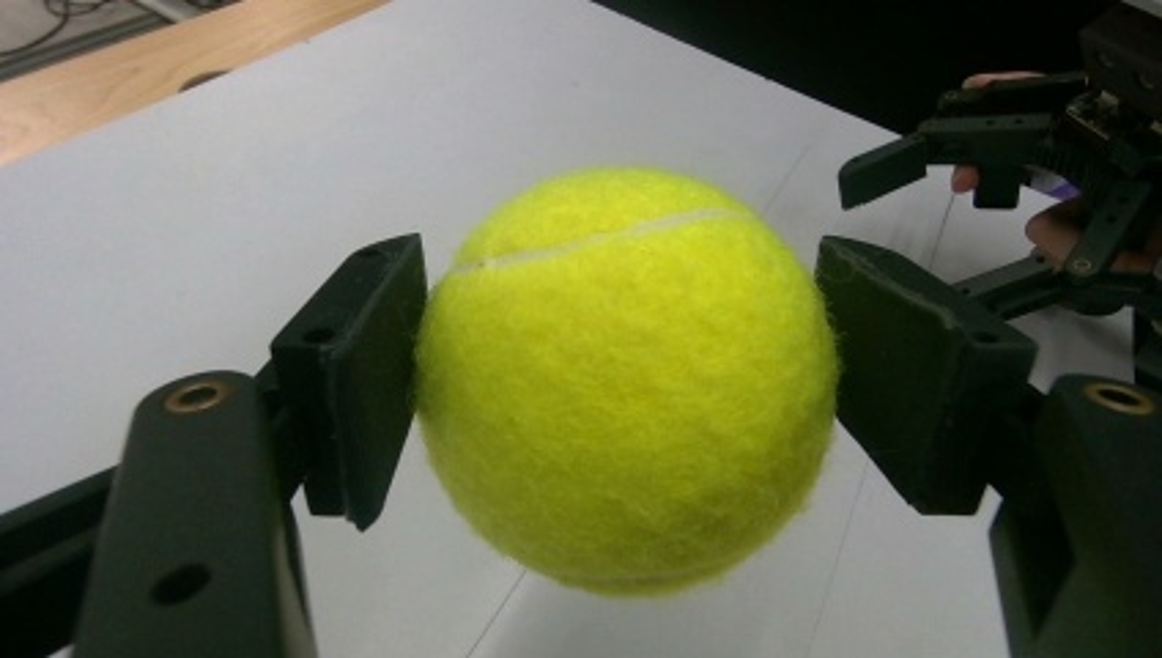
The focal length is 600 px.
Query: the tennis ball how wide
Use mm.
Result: 62 millimeters
